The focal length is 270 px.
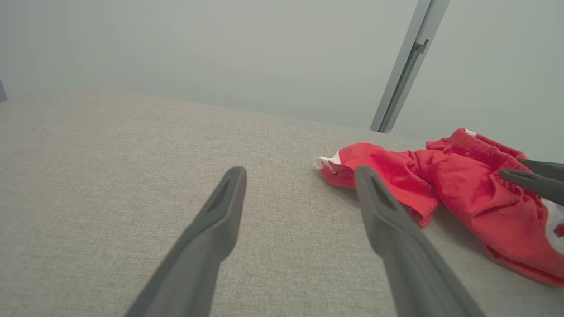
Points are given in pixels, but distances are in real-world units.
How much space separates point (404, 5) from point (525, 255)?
57.1 cm

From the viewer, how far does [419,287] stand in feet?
0.20

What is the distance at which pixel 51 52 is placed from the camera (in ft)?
2.04

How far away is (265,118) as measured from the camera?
0.41 metres

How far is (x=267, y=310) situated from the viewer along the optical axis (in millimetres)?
183

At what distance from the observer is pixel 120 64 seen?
639 mm

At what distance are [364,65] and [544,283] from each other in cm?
55.6

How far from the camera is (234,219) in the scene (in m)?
0.09

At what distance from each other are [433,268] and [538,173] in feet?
0.94

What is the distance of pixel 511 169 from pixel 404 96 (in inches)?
20.14

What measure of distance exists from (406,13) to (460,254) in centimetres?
56.7

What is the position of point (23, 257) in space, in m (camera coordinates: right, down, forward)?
(-0.163, 0.063, 0.185)

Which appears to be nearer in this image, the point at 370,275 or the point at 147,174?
the point at 370,275

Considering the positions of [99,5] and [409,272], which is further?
[99,5]

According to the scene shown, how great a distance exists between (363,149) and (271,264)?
15.3cm

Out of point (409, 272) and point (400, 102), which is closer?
point (409, 272)

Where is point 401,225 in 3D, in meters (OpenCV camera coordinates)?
(0.032, 0.018, 0.074)

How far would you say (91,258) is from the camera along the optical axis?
192 mm

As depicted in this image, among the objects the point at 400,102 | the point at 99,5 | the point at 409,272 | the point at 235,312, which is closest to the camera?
the point at 409,272

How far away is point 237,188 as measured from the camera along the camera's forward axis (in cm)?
9.4

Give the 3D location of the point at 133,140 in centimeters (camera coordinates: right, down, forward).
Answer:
(-15.5, -1.9, 30.1)

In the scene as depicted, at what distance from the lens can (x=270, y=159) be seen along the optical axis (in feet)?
1.02

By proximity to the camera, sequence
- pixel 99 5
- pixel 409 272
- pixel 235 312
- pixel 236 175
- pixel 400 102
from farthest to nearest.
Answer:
pixel 400 102 > pixel 99 5 > pixel 235 312 > pixel 236 175 > pixel 409 272
